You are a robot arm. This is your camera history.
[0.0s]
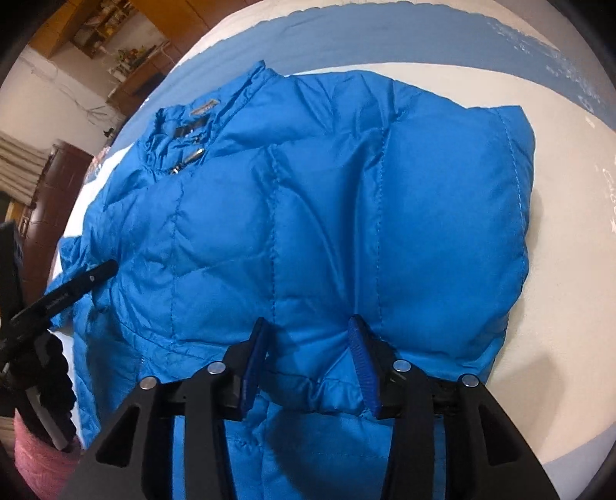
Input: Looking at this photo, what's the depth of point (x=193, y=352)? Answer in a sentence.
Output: It's roughly 119 mm from the lens.
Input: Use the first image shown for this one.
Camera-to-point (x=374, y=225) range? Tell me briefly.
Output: Close to 109 mm.
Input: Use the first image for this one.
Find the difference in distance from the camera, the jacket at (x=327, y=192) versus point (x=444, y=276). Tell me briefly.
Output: About 27 mm.
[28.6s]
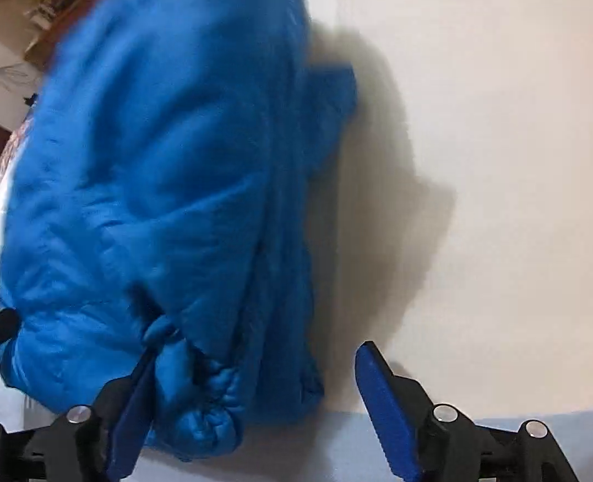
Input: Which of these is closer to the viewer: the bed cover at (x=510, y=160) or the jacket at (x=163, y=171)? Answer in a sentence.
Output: I'd say the jacket.
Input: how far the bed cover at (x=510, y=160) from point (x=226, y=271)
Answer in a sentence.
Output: They're about 117 mm apart.
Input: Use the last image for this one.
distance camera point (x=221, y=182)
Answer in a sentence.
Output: The depth is 91 mm.
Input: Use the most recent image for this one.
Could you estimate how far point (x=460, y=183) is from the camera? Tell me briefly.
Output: Depth: 122 mm.
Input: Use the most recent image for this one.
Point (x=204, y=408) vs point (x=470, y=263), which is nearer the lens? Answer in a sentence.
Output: It's point (x=204, y=408).
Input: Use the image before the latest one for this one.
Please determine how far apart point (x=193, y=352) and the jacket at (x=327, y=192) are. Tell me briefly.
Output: approx 117 mm
